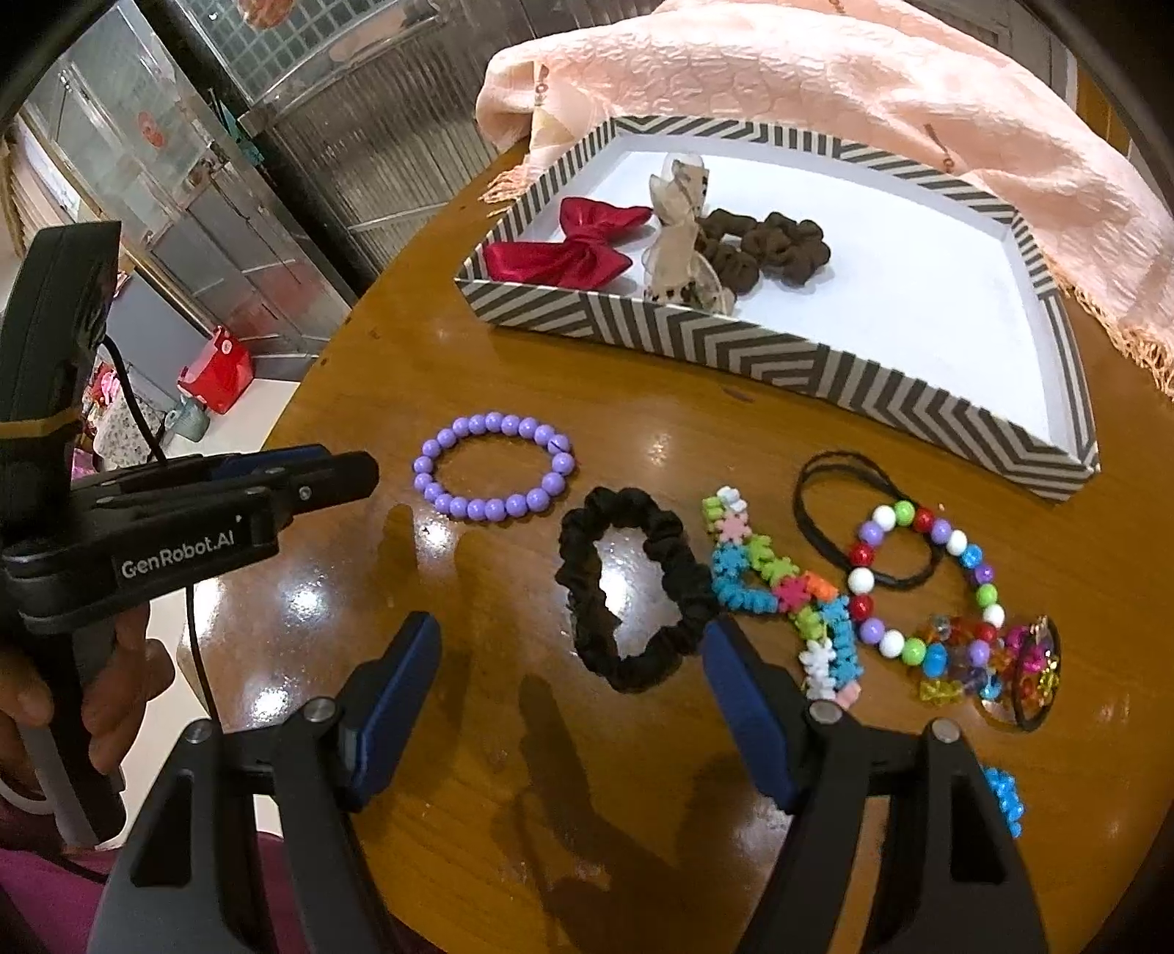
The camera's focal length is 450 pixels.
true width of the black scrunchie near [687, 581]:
4.8 cm.
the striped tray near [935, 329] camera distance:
16.2 cm.
